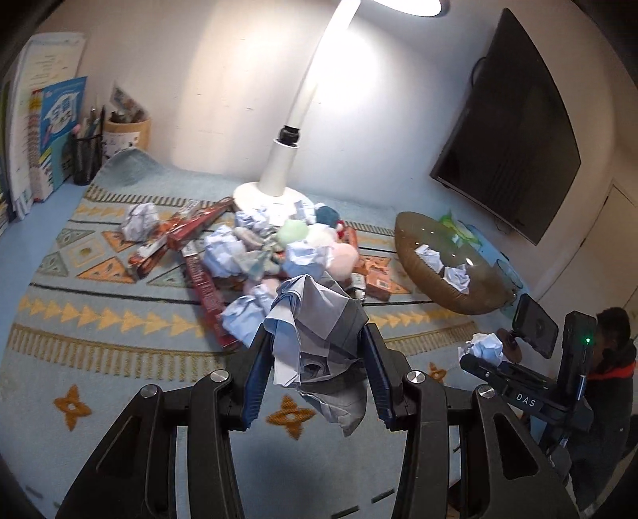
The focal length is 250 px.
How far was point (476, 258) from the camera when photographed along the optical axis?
1.560 ft

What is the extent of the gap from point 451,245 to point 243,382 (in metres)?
0.554

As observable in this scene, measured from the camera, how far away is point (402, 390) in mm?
68

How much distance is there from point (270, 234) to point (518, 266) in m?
1.621

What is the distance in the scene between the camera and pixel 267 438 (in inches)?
6.34

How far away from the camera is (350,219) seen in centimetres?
51.3

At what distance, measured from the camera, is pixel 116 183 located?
299mm

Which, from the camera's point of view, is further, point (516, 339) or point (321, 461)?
point (516, 339)

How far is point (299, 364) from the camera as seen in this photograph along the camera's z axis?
0.094m

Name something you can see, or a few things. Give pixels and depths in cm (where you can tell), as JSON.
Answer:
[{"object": "patterned blue rug", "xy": [99, 319]}, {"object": "black mesh pen cup", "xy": [85, 159]}, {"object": "crumpled gray-blue paper ball", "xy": [319, 339], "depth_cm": 10.1}, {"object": "white desk lamp", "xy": [286, 159], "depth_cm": 39.0}, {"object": "dark screen", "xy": [510, 131]}, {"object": "long red box", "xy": [203, 287], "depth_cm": 23.1}]

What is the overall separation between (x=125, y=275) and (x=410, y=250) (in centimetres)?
38.2

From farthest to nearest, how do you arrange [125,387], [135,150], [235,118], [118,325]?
[235,118]
[135,150]
[118,325]
[125,387]

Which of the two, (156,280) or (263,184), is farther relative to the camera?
(263,184)

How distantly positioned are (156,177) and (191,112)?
5.42 inches

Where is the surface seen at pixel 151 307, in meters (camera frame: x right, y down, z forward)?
(-0.167, 0.041, 0.205)

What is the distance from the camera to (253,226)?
0.302 metres

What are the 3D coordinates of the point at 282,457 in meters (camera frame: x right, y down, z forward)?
(-0.027, 0.152, 0.152)

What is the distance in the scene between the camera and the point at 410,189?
60.9 centimetres
